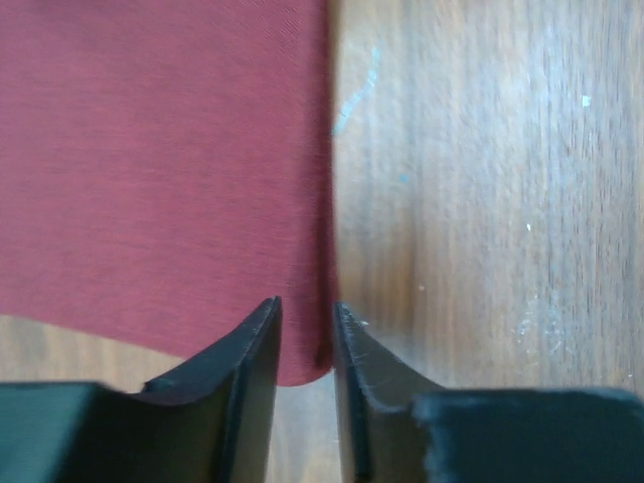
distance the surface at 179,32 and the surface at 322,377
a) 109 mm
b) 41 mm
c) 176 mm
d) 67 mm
c
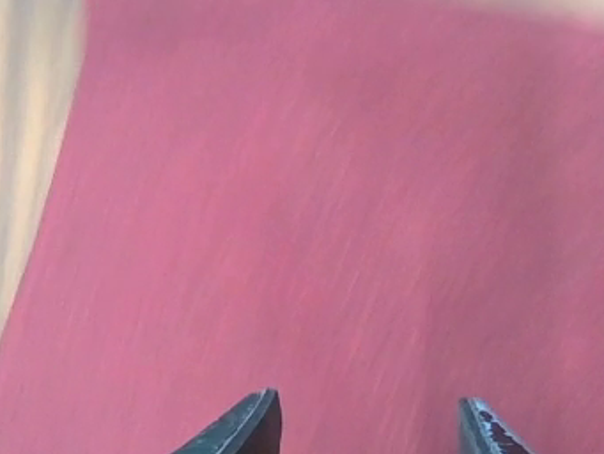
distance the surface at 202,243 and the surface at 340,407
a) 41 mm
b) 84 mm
b
